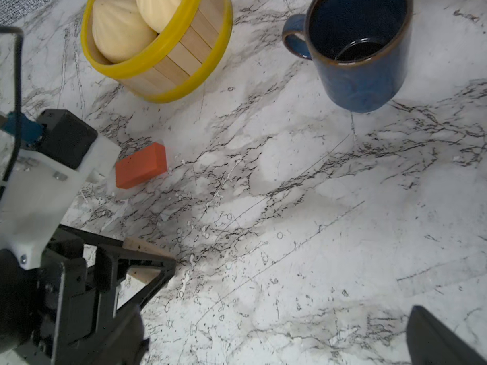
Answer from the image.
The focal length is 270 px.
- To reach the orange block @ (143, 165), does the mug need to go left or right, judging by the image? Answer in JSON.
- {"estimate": "left"}
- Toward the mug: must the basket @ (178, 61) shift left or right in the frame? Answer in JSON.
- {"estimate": "right"}
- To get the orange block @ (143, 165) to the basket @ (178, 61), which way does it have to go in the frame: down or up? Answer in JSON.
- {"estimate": "up"}
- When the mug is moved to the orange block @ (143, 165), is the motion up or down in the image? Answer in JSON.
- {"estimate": "down"}
